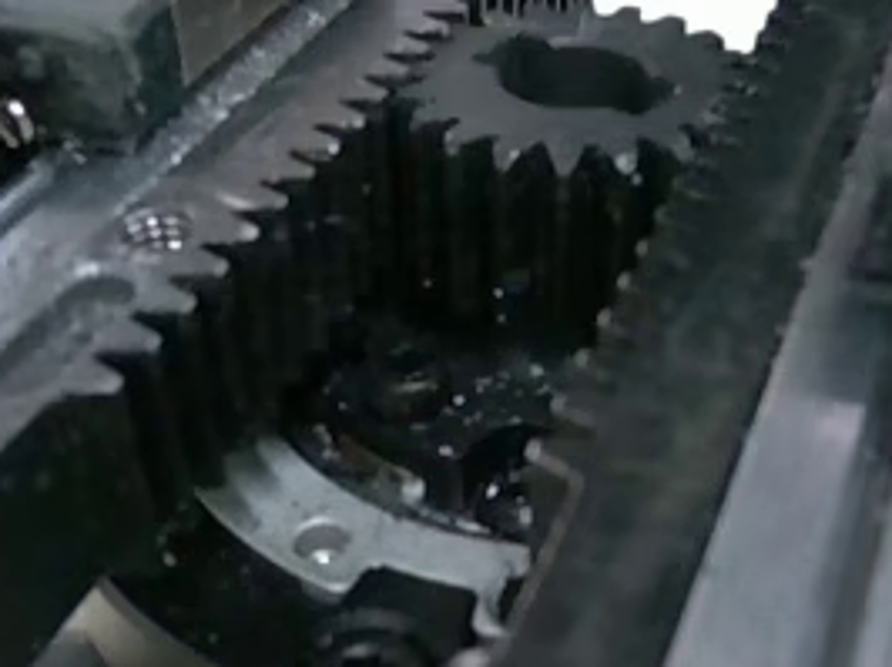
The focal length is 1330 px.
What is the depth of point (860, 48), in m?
0.07
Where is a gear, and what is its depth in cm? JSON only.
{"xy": [551, 122], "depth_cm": 6.6}
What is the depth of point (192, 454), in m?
0.06
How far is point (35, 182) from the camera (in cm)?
6.1
